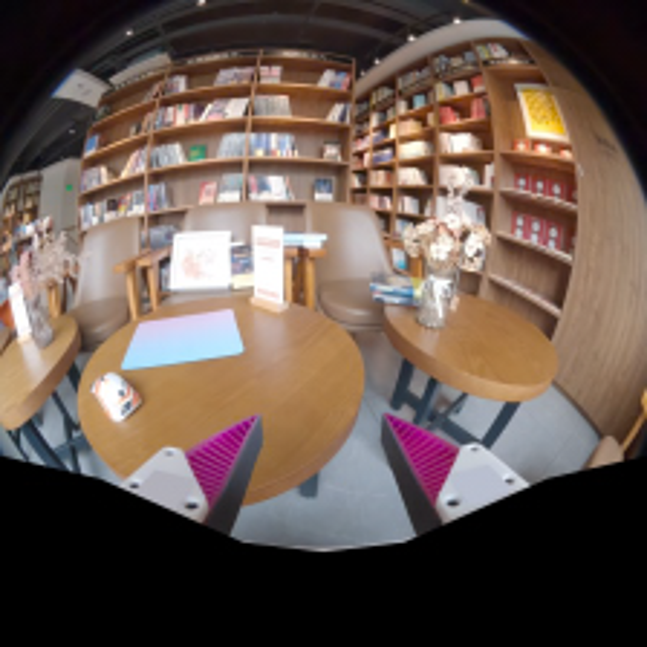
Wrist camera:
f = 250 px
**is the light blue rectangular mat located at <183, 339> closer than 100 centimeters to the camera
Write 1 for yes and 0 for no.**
1

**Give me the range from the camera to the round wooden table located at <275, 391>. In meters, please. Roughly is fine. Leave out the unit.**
0.37

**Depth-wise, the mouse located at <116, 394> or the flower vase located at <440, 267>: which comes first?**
mouse

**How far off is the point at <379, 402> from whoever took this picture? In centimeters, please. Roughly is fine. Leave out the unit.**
108

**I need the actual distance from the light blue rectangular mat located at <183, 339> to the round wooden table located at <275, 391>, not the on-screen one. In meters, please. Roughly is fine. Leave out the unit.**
0.25

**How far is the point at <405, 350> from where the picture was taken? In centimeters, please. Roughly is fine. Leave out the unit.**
55

